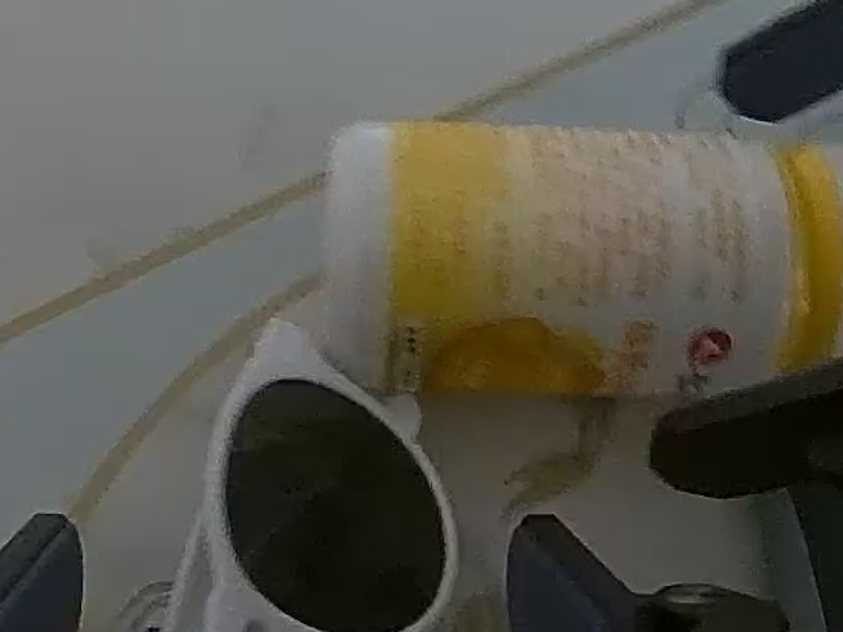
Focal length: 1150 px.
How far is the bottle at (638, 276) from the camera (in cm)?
18.3
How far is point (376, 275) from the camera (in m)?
0.17
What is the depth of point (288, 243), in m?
0.22
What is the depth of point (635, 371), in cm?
17.6
